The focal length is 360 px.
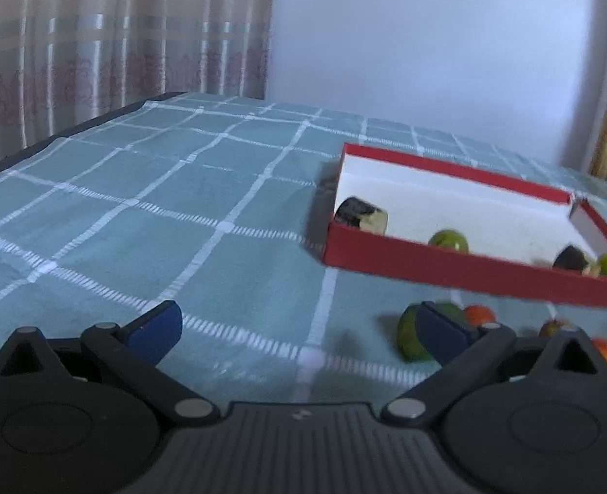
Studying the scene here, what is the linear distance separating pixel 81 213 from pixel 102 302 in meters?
0.117

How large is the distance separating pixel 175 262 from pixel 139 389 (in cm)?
17.5

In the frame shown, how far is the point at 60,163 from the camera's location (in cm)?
33.9

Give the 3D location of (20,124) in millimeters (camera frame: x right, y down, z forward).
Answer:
(-626, -255, 587)

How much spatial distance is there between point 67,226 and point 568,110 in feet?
4.188

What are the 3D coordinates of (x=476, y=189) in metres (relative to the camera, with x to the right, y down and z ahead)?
(0.202, -0.063, 0.387)

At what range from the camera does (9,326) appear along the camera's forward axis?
15.1cm

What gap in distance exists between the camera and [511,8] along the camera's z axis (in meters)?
0.811

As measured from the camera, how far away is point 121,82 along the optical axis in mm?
825

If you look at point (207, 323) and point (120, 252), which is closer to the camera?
point (207, 323)

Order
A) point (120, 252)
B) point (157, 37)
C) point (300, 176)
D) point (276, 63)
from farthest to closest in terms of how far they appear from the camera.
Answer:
point (276, 63) > point (157, 37) > point (300, 176) > point (120, 252)

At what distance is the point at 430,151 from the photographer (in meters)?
0.528

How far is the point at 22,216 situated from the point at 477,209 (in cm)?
44.6

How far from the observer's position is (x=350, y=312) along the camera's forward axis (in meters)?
0.218

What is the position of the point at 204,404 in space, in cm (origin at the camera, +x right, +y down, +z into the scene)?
(-1.9, 3.1, 6.5)

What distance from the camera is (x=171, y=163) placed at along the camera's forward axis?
14.39 inches

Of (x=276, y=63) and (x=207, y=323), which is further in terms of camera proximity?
(x=276, y=63)

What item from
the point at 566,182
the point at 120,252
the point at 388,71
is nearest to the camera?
the point at 120,252

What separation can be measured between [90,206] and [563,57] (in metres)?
1.256

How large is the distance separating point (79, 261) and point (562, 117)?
126.5cm

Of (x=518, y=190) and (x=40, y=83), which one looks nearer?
(x=518, y=190)

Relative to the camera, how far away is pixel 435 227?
0.318 meters

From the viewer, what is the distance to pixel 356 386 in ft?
0.560
